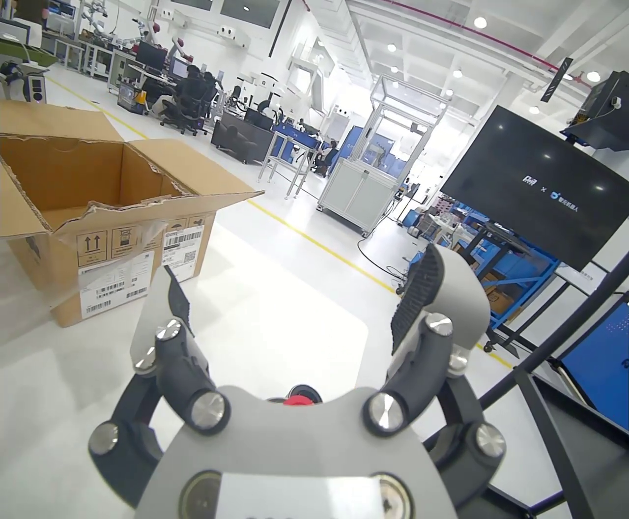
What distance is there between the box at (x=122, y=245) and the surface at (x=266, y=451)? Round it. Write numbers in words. fourteen inches
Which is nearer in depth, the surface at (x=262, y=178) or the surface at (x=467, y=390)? the surface at (x=467, y=390)
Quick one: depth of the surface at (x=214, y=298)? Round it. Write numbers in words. nineteen inches
